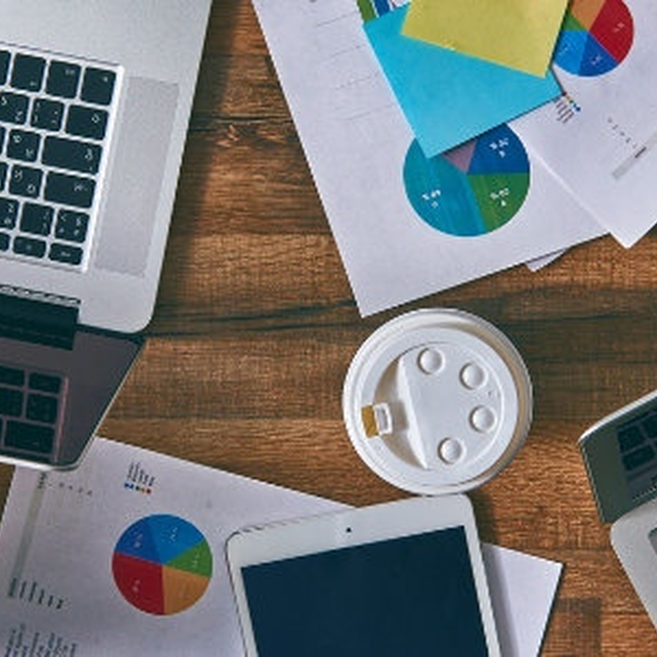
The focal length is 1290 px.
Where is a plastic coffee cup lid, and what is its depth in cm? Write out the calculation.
Pixel: (436, 401)
Endpoints: (344, 415), (531, 388)
Apparent span = √((531 - 344)² + (415 - 388)²) = 189 px
Actual span ≈ 9.1 cm
Depth = focal length × actual span / apparent span = 1290 × 9.1 / 189 = 62.1 cm
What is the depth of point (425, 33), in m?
0.641
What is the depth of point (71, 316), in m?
0.629
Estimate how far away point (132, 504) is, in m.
0.669
